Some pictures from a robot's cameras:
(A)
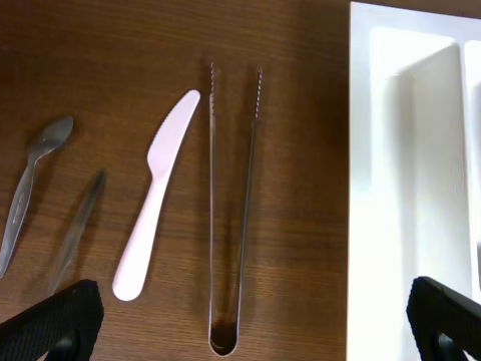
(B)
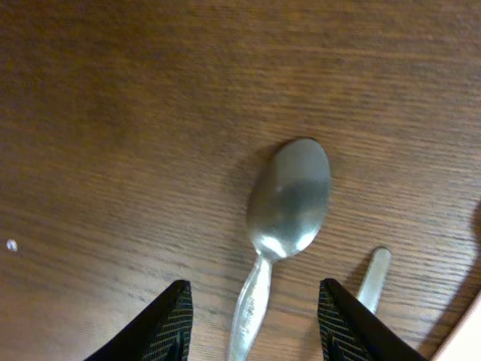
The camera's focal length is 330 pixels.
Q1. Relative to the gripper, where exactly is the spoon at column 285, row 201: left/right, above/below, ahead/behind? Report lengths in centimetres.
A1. 1.2 centimeters right, then 1.2 centimeters up, then 3.5 centimeters forward.

